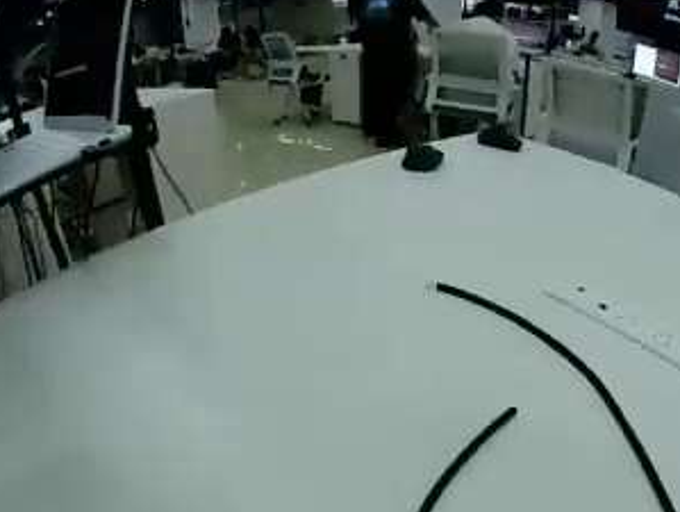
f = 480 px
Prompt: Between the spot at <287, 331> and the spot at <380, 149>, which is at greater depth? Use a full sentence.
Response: For the spot at <287, 331> versus the spot at <380, 149>, the deeper object is the spot at <380, 149>.

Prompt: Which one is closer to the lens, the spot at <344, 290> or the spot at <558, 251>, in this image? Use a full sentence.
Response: Of the two, the spot at <344, 290> and the spot at <558, 251>, the one nearest the camera is the spot at <344, 290>.

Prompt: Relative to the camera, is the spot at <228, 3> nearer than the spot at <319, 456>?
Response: No

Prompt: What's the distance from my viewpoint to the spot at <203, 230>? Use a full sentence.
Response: In camera coordinates, the spot at <203, 230> has a depth of 0.624 metres.

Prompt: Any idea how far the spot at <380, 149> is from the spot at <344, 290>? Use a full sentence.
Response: The spot at <380, 149> and the spot at <344, 290> are 3.521 metres apart.

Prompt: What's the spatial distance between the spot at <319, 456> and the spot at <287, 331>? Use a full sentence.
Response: A straight line from the spot at <319, 456> to the spot at <287, 331> would be 0.143 metres long.

